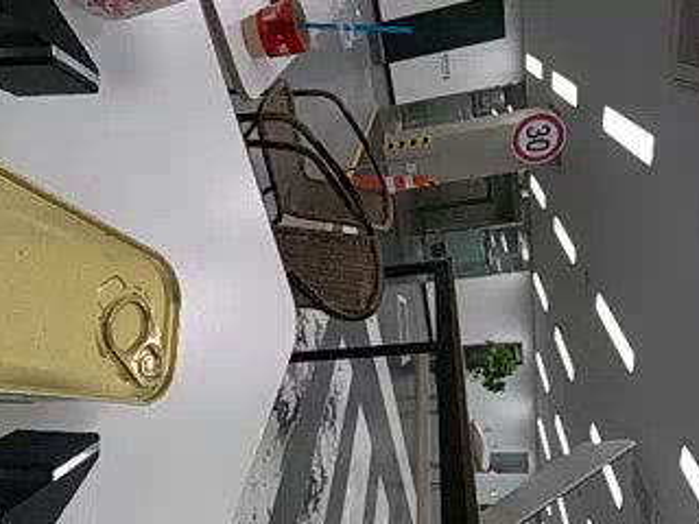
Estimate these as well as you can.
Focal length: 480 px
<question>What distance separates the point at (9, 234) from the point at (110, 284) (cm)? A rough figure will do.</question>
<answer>It comes to 5 centimeters.</answer>
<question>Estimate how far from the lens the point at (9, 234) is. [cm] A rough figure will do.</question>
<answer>Somewhere near 19 centimeters.</answer>
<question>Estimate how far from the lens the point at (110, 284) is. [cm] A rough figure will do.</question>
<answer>Its depth is about 24 centimeters.</answer>
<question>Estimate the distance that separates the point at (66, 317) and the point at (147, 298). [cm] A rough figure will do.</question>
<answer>5 centimeters or so.</answer>
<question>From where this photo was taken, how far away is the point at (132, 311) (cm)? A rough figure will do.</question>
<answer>25 centimeters from the camera.</answer>
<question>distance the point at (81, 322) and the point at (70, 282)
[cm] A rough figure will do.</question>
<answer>Somewhere around 2 centimeters.</answer>
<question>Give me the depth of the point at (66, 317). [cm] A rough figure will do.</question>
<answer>Roughly 21 centimeters.</answer>
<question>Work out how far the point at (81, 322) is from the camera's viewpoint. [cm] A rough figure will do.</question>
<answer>22 centimeters or so.</answer>
